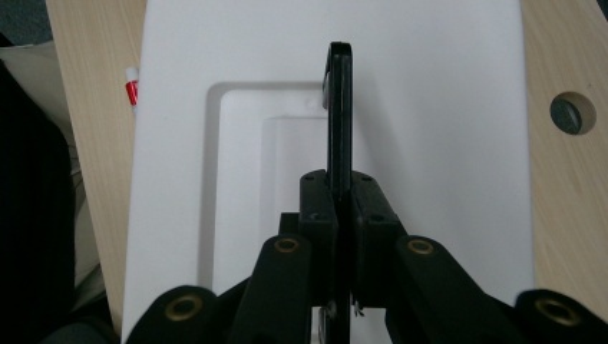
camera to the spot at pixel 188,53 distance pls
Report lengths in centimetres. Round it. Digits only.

12

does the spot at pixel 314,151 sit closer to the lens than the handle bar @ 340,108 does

no

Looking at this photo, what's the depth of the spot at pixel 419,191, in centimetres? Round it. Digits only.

11

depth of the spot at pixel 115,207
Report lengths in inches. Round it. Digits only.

12

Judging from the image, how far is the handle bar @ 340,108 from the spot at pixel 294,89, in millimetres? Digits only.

48

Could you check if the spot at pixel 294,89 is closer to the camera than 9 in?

yes

